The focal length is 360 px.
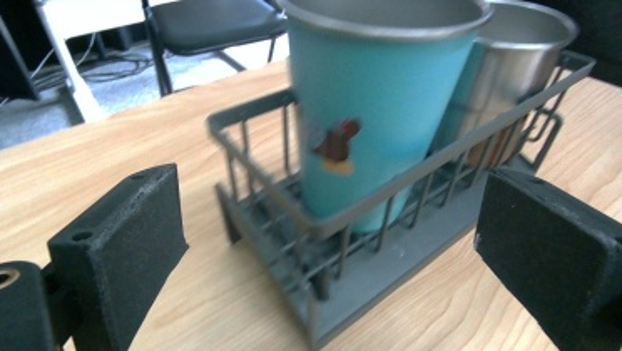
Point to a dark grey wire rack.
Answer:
(343,224)

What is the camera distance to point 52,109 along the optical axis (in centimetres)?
150.9

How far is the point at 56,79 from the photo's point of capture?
1.647 meters

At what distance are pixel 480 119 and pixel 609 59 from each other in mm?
1136

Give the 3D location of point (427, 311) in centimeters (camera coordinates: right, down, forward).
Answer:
(6.8, 8.0, 21.7)

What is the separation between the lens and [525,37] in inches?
9.21

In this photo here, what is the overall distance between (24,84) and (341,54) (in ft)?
5.200

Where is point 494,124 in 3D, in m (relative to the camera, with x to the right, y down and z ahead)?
(0.093, -0.026, 0.187)

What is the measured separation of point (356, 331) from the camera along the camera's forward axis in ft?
0.676

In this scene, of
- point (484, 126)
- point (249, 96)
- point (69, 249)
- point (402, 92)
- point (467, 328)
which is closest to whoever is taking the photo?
point (69, 249)

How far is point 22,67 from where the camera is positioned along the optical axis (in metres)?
1.235

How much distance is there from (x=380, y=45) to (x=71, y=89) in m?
1.856

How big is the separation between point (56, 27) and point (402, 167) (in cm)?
170.8

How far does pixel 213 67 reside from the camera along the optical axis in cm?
181.0

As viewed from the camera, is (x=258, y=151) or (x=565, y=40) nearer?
(x=565, y=40)

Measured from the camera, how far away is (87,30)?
1.460m

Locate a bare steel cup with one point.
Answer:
(502, 74)

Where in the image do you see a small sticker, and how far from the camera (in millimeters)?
[336, 146], 158 millimeters

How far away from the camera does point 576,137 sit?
35.3 cm

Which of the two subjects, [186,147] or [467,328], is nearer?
[467,328]
